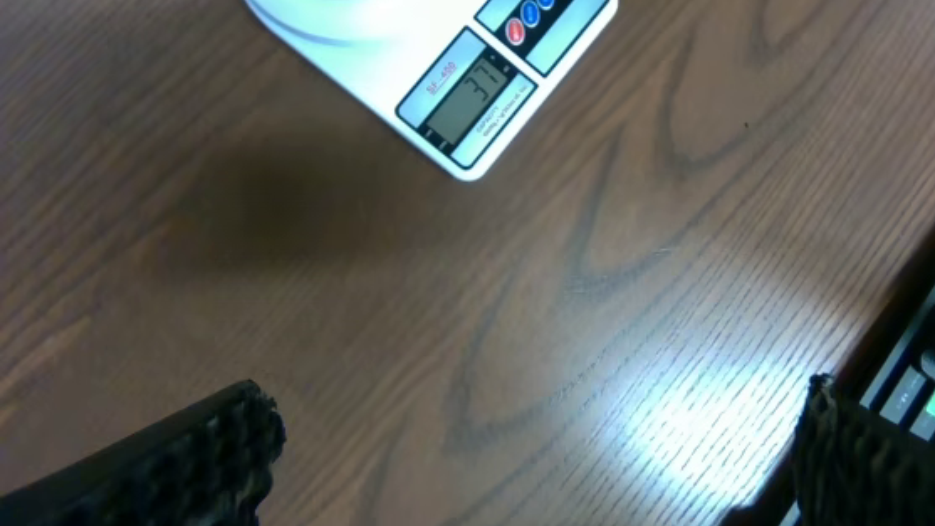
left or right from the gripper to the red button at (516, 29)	left
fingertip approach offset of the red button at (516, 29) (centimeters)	27.5
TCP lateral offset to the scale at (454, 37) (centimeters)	5.1 left
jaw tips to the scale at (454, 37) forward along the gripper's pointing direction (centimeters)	26.7
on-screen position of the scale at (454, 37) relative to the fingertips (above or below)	above
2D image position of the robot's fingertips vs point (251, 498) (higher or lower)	higher
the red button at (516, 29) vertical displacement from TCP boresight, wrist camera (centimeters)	3.6 up
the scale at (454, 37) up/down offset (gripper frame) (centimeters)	3.2 up
